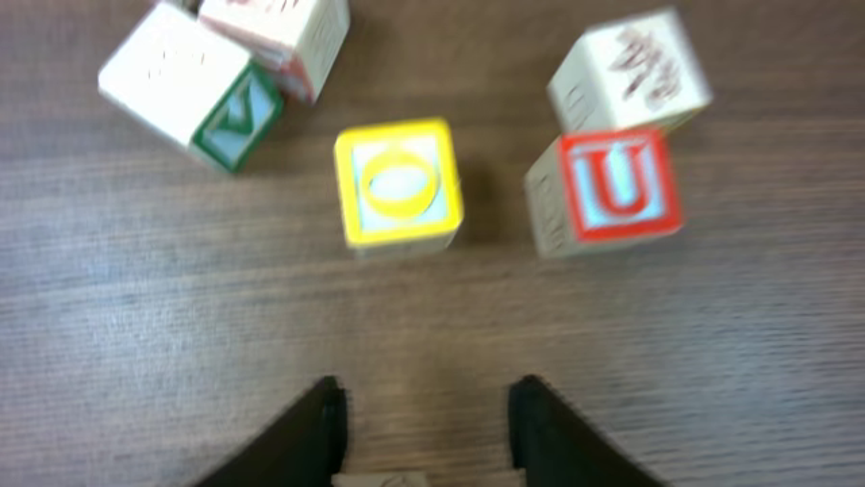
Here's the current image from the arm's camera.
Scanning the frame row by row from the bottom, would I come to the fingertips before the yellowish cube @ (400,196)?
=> Yes
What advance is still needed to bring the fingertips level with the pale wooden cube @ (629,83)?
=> 5.9 cm
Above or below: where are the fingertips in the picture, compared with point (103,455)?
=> Above
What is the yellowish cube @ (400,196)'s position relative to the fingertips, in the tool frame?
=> 0.7 cm to the left; 3.4 cm up; 3.5 cm forward
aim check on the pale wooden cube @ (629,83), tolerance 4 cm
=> No
